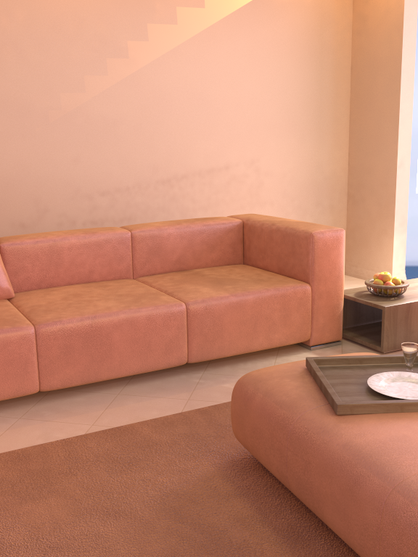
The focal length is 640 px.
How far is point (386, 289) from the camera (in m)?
3.578
